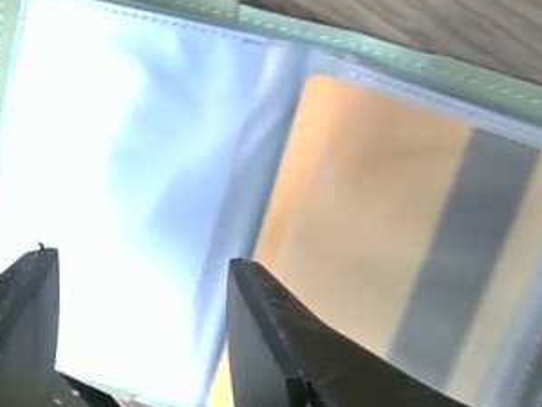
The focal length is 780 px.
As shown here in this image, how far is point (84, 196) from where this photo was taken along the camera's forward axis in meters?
0.169

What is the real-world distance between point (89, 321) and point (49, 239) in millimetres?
21

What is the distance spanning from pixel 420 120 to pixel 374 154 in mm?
12

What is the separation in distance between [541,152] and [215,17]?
77mm

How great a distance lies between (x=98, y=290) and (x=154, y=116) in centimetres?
4.2

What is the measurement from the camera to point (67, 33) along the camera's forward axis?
0.160 metres

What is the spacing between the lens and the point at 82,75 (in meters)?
0.162

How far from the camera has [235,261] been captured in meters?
0.142

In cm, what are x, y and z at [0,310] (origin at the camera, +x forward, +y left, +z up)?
(10.9, 3.9, -1.5)

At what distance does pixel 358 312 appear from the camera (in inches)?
6.91

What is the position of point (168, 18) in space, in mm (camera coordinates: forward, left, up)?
(159, 21, 38)

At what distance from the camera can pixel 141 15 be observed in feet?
0.518

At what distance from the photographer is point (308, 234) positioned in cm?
17.6

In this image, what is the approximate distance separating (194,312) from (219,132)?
0.042m

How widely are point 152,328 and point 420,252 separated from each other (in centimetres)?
6.1

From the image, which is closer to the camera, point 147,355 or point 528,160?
point 528,160

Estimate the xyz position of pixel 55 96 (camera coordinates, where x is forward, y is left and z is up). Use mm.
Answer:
(164, 47, 23)

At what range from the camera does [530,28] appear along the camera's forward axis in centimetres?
15.8

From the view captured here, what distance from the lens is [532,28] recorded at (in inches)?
6.22
